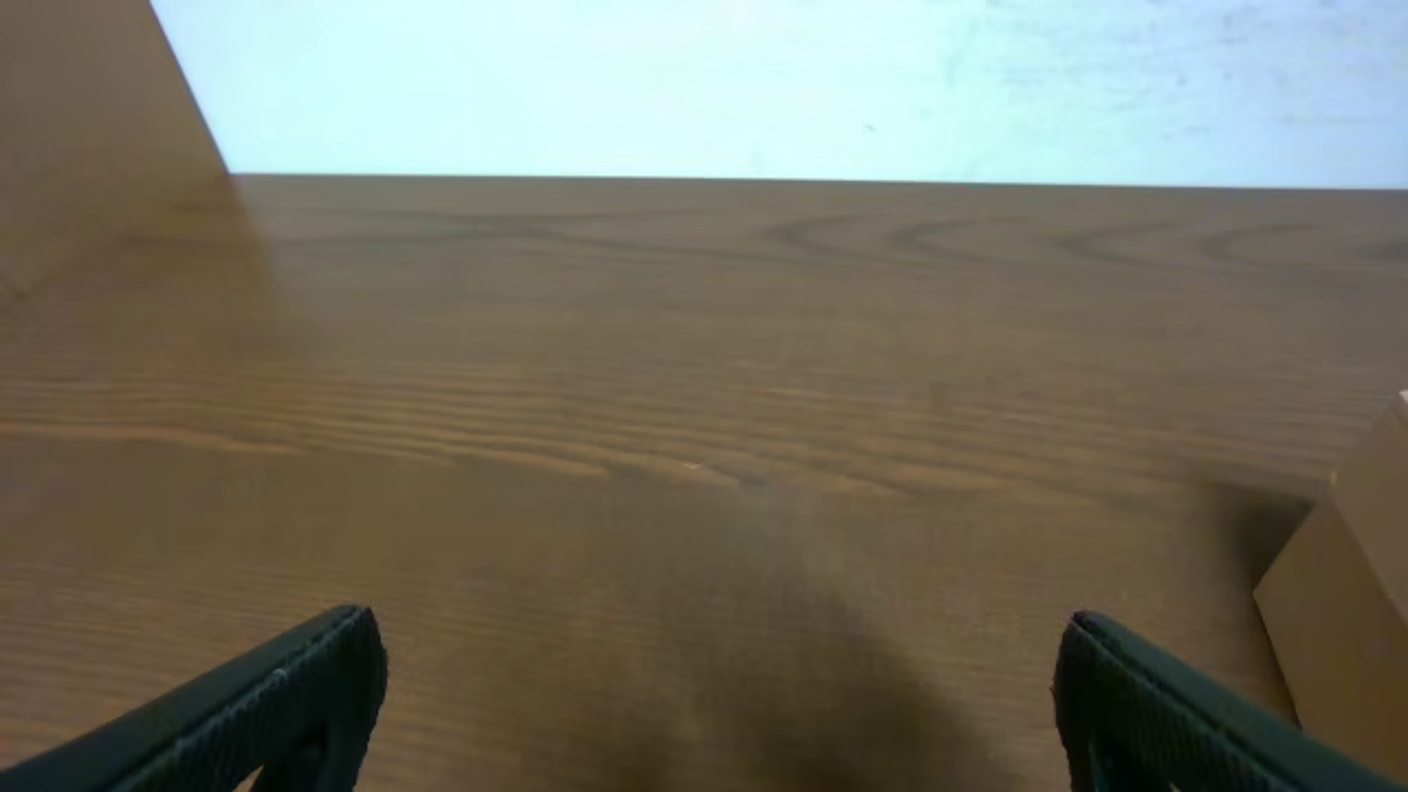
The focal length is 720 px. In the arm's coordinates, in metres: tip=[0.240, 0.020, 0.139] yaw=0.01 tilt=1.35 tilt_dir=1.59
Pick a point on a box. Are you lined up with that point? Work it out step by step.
Box: at (1332, 590)
Spot straight below the gripper: below the image
Gap right in the image ≈ 0.195 m
Gap up in the image ≈ 0.086 m
Image right, in the arm's axes = (cos(yaw), sin(yaw)) = (cos(0.01), sin(0.01)) = (1.000, 0.010)
Image up, in the arm's axes = (-sin(yaw), cos(yaw)) = (-0.010, 1.000)
Move = gap right × image right + gap up × image up = 0.195 × (1.000, 0.010) + 0.086 × (-0.010, 1.000) = (0.194, 0.088) m
New position = tip + move = (0.240, 0.020) + (0.194, 0.088) = (0.434, 0.108) m
Length of the move = √(0.194² + 0.088²) = 0.213 m
Lined up (within 0.02 m)? 0.213 ≥ 0.02, so no
